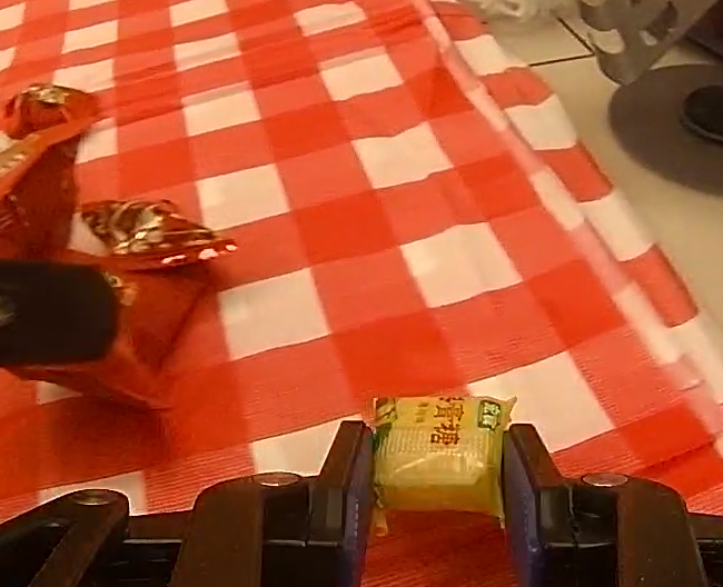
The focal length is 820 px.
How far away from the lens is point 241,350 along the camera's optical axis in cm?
22.5

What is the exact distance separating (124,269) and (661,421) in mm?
146

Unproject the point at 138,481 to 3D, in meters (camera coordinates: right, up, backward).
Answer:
(-0.055, -0.047, -0.197)

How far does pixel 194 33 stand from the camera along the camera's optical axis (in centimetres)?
36.9

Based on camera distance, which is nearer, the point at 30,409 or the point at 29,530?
the point at 29,530

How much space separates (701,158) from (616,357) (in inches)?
3.98

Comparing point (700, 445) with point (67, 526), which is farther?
point (700, 445)

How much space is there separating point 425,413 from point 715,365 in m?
0.10

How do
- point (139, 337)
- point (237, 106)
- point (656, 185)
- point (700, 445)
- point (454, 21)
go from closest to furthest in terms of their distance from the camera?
point (700, 445) < point (139, 337) < point (656, 185) < point (237, 106) < point (454, 21)

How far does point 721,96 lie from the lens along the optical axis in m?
0.29

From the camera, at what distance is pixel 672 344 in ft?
0.68

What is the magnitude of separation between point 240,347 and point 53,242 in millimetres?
64

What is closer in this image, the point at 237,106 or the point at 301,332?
the point at 301,332

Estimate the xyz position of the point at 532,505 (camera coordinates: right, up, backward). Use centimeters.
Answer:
(2.2, -2.7, -10.3)

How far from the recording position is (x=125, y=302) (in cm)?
20.9

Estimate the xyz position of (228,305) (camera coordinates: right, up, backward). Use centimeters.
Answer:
(-3.9, -0.4, -23.9)

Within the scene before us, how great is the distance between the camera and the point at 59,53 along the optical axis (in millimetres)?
375

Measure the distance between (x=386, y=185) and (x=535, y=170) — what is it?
0.161 ft

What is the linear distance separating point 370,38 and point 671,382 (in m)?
0.20

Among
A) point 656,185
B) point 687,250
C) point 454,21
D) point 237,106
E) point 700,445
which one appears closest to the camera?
point 700,445

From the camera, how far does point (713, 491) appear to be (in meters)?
0.17

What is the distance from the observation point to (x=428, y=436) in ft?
0.47

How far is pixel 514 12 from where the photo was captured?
34.8 cm
